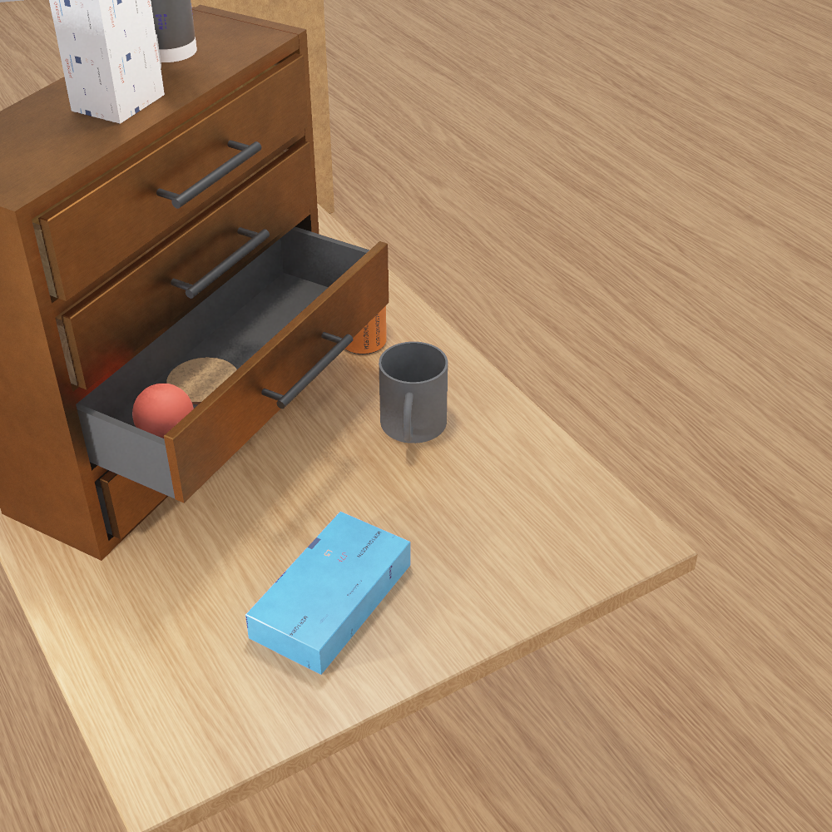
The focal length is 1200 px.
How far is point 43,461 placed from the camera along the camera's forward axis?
131.4cm

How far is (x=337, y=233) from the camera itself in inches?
75.78

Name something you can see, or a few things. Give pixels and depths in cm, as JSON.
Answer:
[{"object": "mug", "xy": [413, 401], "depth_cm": 149.0}, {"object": "ball", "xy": [160, 408], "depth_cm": 129.3}]

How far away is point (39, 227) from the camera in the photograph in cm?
112.9

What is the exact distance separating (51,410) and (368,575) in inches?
14.93

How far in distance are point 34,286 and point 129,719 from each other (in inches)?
17.41

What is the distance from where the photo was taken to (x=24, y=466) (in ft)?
4.40

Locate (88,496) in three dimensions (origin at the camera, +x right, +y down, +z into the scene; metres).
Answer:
(-0.360, 0.088, 1.317)

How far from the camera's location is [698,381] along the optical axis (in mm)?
2702

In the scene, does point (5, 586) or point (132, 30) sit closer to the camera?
point (132, 30)

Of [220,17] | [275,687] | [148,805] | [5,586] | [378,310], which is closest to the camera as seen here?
[148,805]

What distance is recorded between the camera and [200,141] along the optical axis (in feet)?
4.17

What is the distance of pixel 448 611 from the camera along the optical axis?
1.32m

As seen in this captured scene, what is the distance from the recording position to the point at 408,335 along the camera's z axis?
5.617 feet

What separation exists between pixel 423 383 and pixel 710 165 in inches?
89.72

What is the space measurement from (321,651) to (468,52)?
3.22 m

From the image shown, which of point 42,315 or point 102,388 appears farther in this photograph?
point 102,388

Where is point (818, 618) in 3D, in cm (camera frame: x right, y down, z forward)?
(73.0, 36.8, 217.3)
